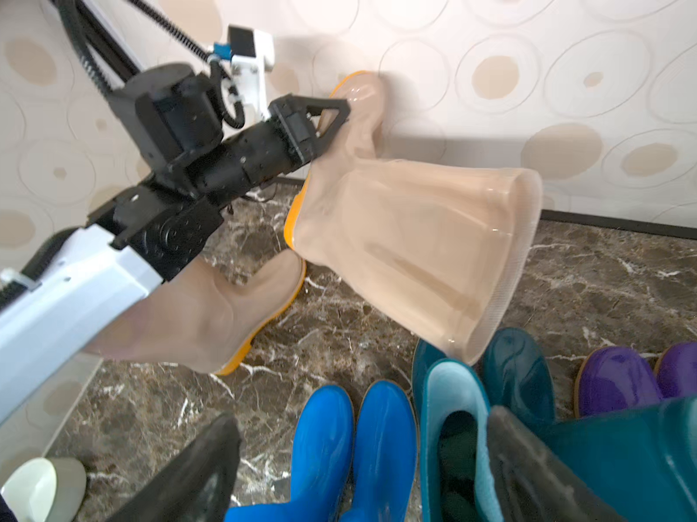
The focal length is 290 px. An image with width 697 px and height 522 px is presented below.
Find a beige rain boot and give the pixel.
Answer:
(421, 244)

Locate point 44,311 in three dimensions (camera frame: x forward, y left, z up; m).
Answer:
(0.221, 0.218, -0.034)

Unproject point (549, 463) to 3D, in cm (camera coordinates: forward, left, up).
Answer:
(6.6, -4.7, -4.4)

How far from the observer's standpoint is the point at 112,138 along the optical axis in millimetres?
598

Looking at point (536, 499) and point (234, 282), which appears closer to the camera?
point (536, 499)

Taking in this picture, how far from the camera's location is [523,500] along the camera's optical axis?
75 mm

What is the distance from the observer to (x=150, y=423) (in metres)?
0.512

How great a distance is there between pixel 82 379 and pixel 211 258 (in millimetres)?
338

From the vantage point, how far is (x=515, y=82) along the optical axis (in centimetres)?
37.8

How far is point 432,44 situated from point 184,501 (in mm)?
465

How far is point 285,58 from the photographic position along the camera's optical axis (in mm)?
469

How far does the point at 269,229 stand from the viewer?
0.640 metres

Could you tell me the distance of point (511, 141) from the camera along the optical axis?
44.8 centimetres

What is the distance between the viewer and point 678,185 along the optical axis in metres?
0.406

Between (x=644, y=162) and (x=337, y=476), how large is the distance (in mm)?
581

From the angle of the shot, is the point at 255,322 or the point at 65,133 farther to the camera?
the point at 65,133

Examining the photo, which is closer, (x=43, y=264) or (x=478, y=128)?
(x=43, y=264)

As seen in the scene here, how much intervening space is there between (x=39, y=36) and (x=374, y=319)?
684mm
